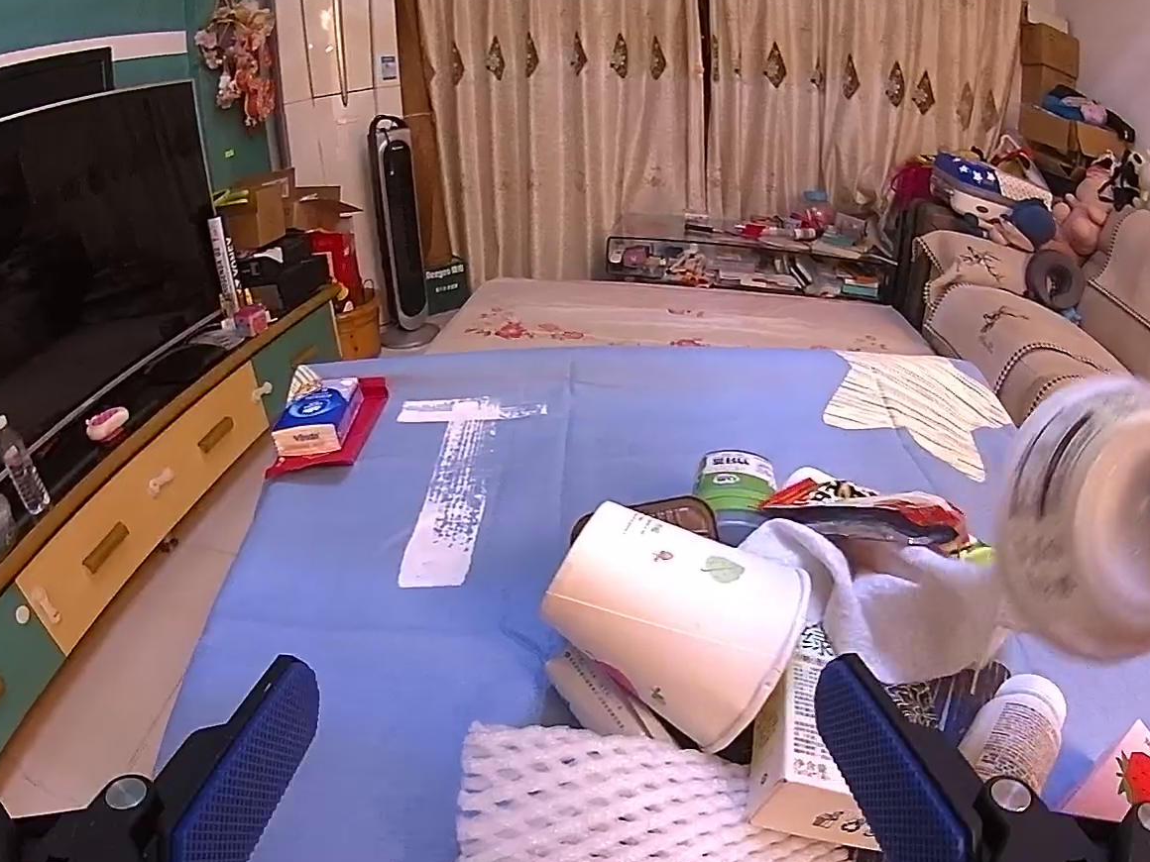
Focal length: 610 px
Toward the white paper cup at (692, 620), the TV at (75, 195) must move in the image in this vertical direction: down.
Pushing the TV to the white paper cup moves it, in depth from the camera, closer
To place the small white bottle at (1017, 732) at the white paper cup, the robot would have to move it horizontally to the left in the image.
